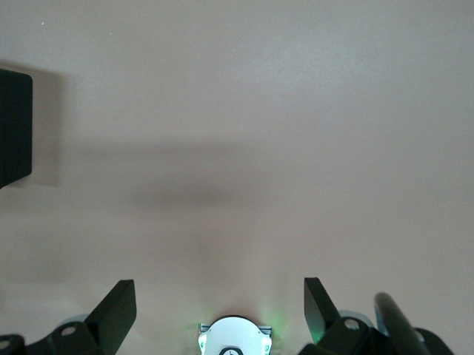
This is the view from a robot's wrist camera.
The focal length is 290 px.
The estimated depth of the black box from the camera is 0.563 metres.
